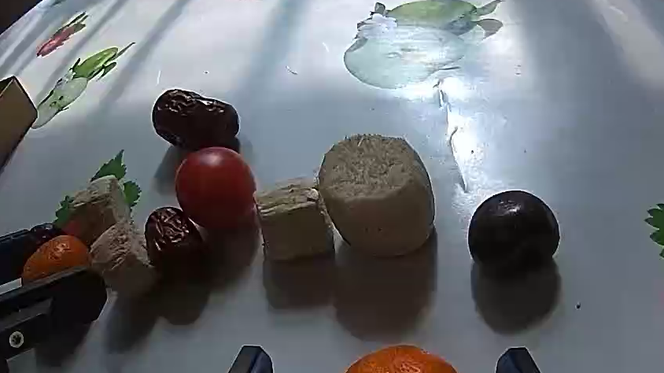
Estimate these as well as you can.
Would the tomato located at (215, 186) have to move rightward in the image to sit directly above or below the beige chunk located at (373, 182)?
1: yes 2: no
1: yes
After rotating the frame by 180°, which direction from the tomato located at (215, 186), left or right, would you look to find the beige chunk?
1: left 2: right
1: left
